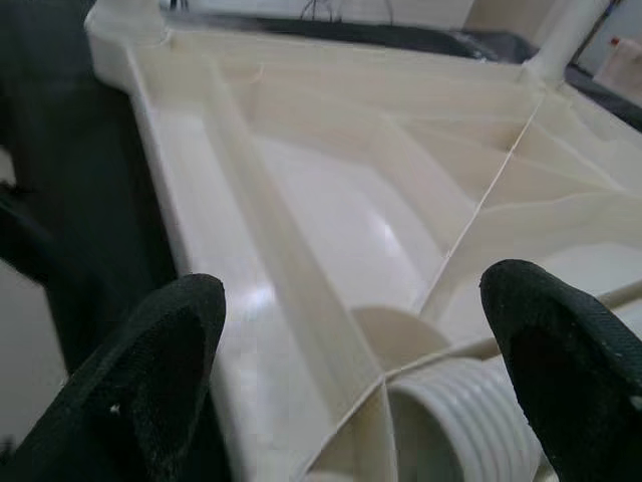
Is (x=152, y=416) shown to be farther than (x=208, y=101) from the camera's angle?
No

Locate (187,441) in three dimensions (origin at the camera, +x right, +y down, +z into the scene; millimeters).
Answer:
(-27, 41, 80)

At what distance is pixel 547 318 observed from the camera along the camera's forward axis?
76 millimetres

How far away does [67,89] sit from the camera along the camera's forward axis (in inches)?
11.49

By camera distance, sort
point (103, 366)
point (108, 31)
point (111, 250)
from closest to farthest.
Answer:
point (103, 366) → point (111, 250) → point (108, 31)

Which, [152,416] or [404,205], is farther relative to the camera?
[404,205]

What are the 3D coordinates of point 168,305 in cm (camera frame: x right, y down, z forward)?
(-3.0, 1.3, 7.8)

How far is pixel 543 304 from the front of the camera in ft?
0.253

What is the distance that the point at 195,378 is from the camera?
0.272ft

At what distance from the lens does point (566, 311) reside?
0.232ft

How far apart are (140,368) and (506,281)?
3.01 inches

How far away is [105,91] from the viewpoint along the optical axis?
30.0 cm

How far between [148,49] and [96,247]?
0.518 feet

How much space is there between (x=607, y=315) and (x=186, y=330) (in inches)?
2.98

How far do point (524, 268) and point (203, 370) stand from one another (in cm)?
7.3

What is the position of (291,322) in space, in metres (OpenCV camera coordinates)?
(-0.012, 0.035, 0.163)

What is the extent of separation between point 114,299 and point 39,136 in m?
0.141

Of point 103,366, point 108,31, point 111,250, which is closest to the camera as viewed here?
point 103,366

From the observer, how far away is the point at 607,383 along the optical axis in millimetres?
61

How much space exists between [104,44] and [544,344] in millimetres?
328

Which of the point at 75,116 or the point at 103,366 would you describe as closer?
the point at 103,366

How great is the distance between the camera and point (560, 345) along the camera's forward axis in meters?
0.072

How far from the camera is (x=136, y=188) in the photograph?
0.795 feet
